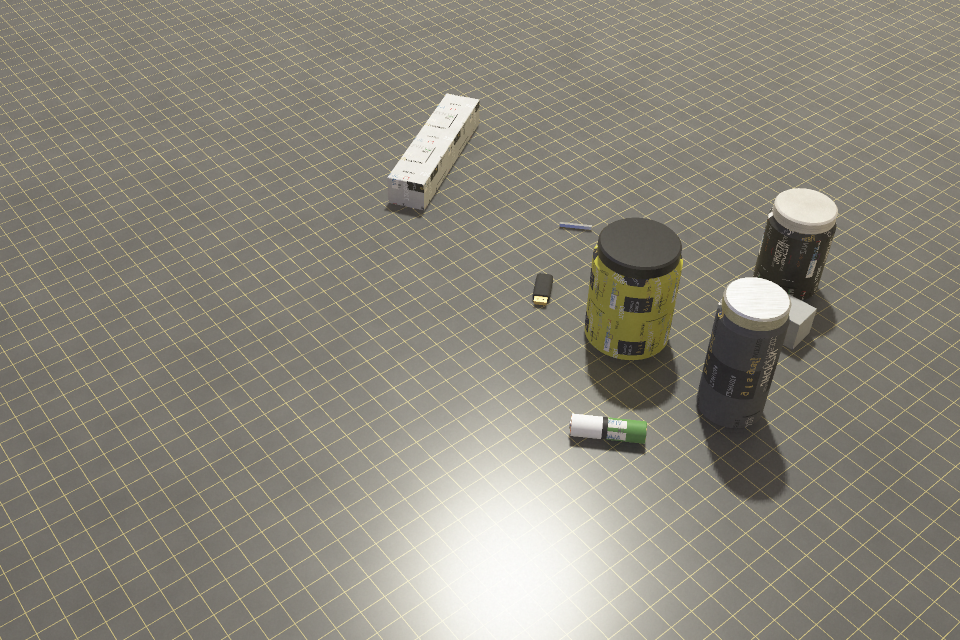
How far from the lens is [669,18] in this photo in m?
1.61

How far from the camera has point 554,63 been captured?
1498 millimetres

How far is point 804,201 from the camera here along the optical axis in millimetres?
1072

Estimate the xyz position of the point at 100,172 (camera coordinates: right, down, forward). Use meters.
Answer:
(-0.470, -0.183, 1.278)

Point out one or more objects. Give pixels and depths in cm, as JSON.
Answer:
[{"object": "battery", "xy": [608, 428], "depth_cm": 95.7}, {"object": "jar", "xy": [797, 241], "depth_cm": 105.8}]

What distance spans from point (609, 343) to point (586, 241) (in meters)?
0.20

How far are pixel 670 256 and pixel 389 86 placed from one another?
2.024 ft

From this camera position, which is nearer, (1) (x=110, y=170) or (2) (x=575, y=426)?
(2) (x=575, y=426)

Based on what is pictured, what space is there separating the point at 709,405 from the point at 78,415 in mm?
599

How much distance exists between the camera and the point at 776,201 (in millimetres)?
1072

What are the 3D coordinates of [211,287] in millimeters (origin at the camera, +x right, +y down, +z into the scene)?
(-292, -35, 1122)

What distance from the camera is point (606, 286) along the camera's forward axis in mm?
993

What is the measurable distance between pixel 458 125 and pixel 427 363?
38.9 cm

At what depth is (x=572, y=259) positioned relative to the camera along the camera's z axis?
1167 mm

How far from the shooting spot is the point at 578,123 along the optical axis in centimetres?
137.9

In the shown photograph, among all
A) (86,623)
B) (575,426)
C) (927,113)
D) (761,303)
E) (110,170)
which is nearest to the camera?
(86,623)

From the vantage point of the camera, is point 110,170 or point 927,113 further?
point 927,113

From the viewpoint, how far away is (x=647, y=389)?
40.15 inches
